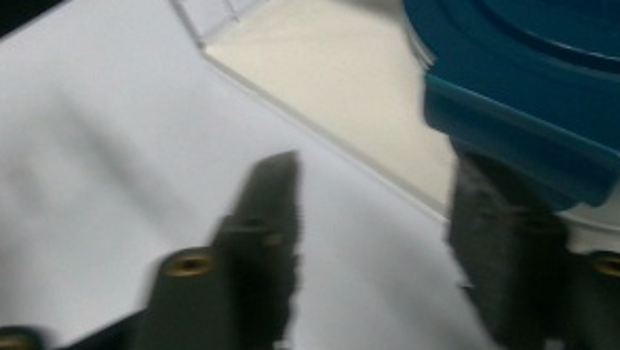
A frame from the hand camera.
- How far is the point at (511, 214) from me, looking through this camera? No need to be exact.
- around 8cm
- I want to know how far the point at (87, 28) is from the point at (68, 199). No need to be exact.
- around 18cm
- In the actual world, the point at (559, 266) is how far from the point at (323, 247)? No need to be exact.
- around 12cm
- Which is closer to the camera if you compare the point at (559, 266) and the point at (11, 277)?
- the point at (559, 266)
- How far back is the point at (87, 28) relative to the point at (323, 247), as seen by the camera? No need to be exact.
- around 18cm
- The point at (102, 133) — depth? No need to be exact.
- around 28cm
